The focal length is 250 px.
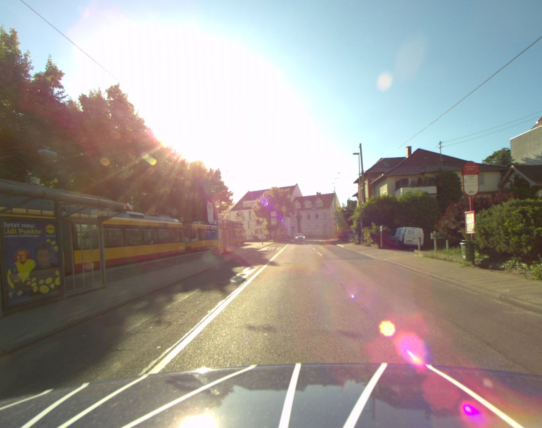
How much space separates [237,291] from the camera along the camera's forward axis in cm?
744

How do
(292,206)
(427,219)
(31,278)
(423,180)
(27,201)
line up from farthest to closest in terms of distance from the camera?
(292,206), (423,180), (427,219), (31,278), (27,201)

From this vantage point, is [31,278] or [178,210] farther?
[178,210]

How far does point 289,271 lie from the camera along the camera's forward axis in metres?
10.8

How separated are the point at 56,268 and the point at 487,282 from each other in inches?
435

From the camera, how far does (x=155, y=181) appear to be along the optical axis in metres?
25.3

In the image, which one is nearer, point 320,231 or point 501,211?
point 501,211

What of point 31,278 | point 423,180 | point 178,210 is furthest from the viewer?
point 178,210

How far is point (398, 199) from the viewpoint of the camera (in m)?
23.1

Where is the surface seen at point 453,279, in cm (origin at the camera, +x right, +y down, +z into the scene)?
(555, 197, 698)

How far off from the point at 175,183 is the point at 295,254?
61.0 ft

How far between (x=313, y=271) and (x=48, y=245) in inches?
319

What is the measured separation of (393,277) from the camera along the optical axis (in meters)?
8.29

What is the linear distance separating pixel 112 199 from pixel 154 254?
678cm

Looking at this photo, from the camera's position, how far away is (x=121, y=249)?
15.7 meters

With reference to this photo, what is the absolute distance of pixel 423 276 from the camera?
806 cm

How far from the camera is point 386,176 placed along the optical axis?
27.4m

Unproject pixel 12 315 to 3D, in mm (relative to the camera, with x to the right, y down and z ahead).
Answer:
(-5143, 2069, 5580)

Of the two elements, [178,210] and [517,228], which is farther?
[178,210]

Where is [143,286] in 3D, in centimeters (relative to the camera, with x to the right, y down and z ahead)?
(-416, 245, 883)

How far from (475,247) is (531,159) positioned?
41217 mm

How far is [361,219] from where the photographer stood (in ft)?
75.2

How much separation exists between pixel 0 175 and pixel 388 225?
26.1m
